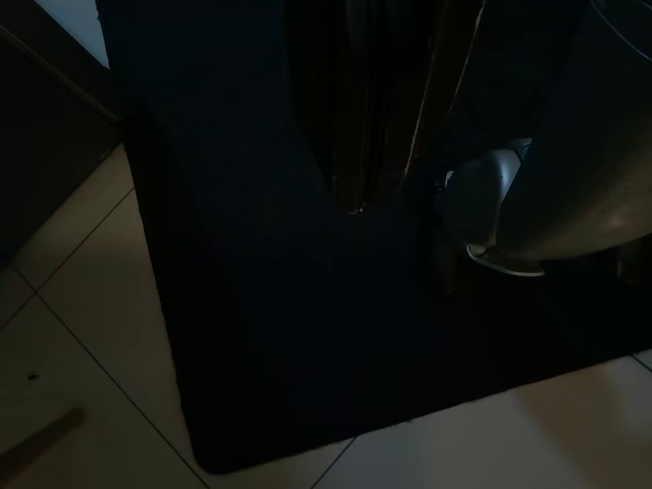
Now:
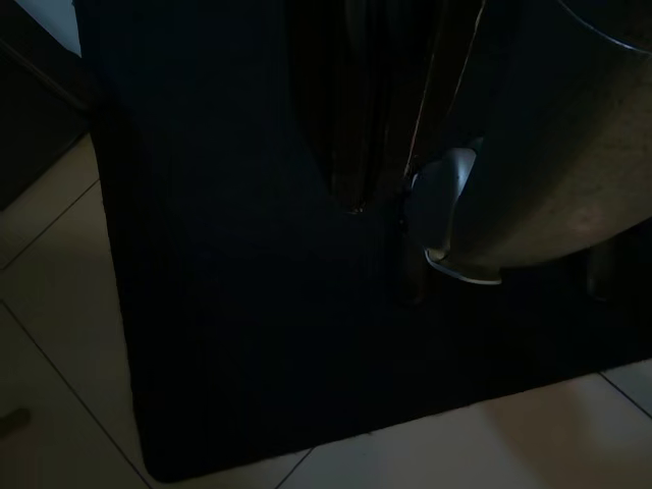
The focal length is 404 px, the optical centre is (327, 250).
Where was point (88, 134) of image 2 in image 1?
[121, 145]
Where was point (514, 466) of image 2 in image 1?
[551, 447]
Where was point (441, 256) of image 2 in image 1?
[482, 250]
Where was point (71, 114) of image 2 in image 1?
[106, 126]
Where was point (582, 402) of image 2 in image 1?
[615, 385]
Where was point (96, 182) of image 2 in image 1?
[131, 191]
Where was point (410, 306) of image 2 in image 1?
[442, 298]
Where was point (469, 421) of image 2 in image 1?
[505, 406]
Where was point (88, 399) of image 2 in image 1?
[137, 398]
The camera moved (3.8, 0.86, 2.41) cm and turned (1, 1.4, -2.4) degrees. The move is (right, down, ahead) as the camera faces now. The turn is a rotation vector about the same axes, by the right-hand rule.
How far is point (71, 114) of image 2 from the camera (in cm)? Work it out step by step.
Same point in image 1: (106, 126)
Lens distortion: small
With the camera's turn undone = (106, 126) rotated by (-1, -1.4, 2.4) degrees = (100, 123)
Disparity in x = 100 - 71 = 29 px
Pixels from centre = 100 - 327 = -227 px
Depth = (focal length * move right - pixels from centre * move ahead) / disparity = (404 * 3.8 - (-227) * 2.41) / 29 = (1535.2 - (-547.07)) / 29 = 2082.27 / 29 = 71.8 cm
